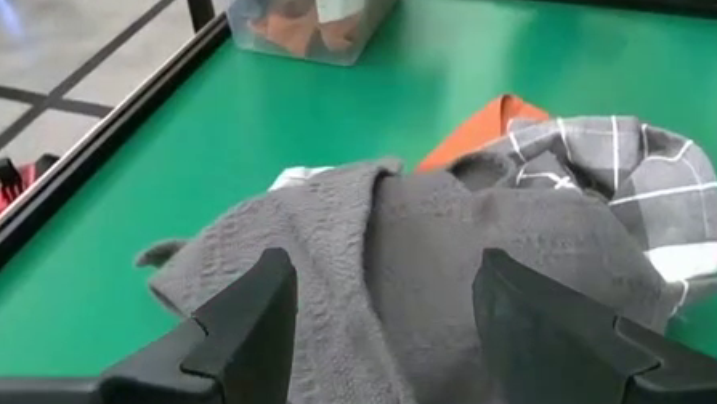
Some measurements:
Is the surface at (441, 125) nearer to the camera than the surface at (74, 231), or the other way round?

The surface at (74, 231).

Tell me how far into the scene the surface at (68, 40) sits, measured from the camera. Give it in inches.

Approx. 93.9 inches.

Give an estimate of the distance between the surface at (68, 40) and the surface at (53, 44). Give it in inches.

Approx. 2.6 inches.

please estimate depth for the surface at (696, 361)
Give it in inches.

Approx. 2.5 inches.

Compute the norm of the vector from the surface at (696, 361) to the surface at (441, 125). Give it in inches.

Approx. 16.9 inches.

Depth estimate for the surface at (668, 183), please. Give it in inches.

Approx. 11.7 inches.

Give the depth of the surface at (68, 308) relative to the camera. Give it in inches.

Approx. 13.8 inches.

